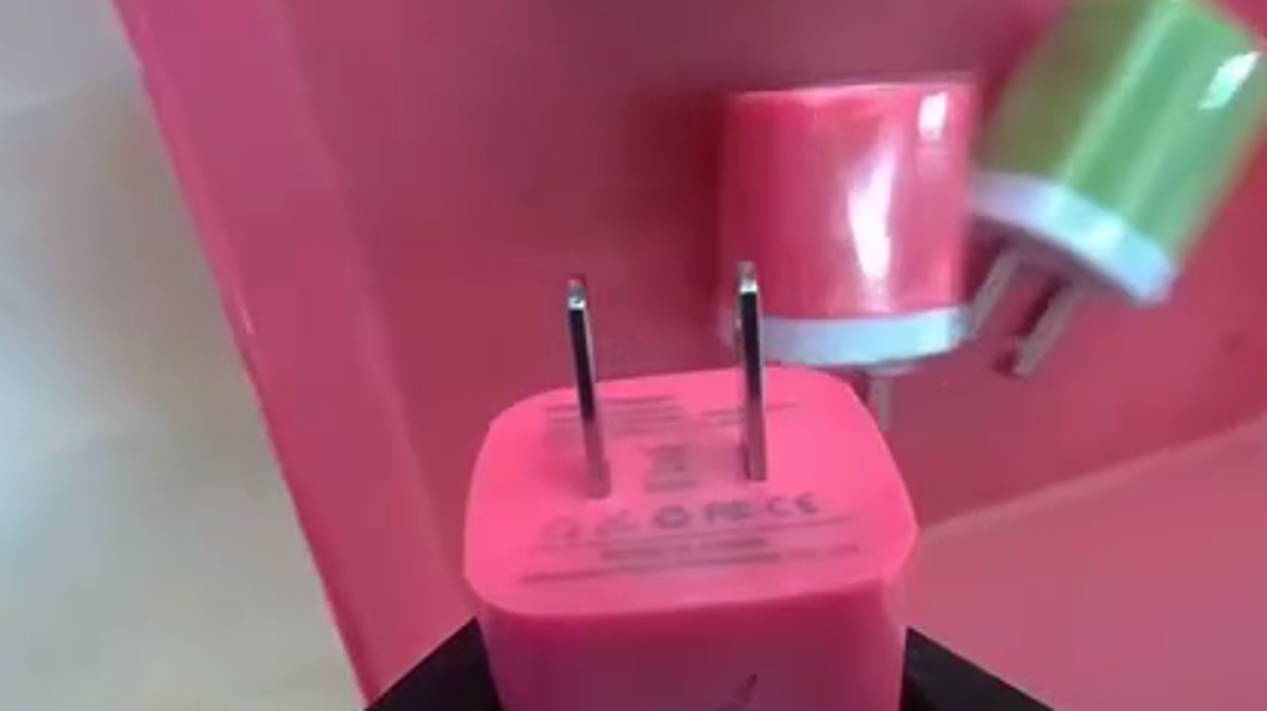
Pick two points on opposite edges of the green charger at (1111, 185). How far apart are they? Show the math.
Real span ~ 3.3 cm
Endpoints: (995, 113), (1199, 239)
Span in the image = sqrt((1199 - 995)**2 + (239 - 113)**2) = 240 px
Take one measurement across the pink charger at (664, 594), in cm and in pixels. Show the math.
Real span ~ 3.2 cm
Endpoints: (475, 594), (903, 594)
Span in the image = 903 - 475 = 428 px
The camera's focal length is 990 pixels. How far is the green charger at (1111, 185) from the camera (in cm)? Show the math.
Depth = focal length * real span / span in the image = 990 * 3.3 / 240 = 13.6 cm
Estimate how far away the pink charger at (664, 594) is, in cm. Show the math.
Depth = focal length * real span / span in the image = 990 * 3.2 / 428 = 7.4 cm
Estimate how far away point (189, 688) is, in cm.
15.9
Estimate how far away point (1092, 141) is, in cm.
12.7
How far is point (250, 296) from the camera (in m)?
0.136
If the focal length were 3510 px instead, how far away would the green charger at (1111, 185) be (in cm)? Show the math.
Depth = focal length * real span / span in the image = 3510 * 3.3 / 240 = 48.3 cm
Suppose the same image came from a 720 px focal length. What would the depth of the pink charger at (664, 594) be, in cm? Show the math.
Depth = focal length * real span / span in the image = 720 * 3.2 / 428 = 5.4 cm
